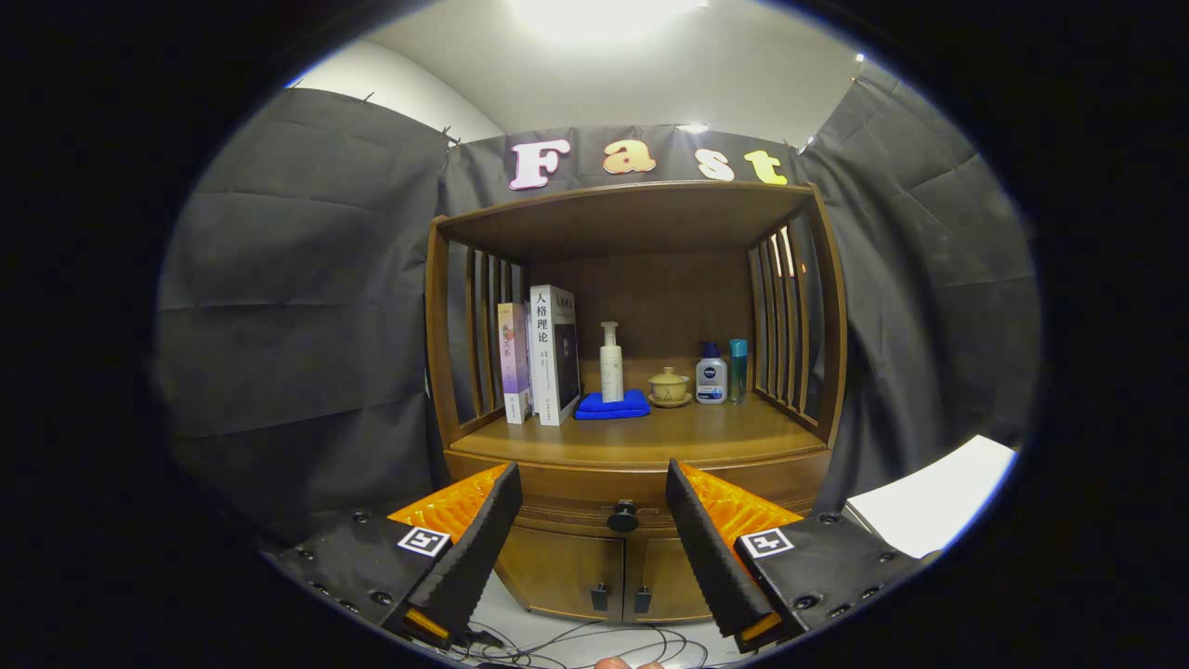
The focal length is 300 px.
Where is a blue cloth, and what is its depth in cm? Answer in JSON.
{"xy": [596, 410], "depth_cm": 42.7}
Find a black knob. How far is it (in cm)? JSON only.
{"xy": [620, 521], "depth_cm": 23.1}
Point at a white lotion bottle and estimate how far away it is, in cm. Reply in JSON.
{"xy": [608, 351], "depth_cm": 49.7}
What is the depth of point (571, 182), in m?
0.973
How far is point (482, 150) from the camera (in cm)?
94.3
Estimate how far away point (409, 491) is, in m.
0.670
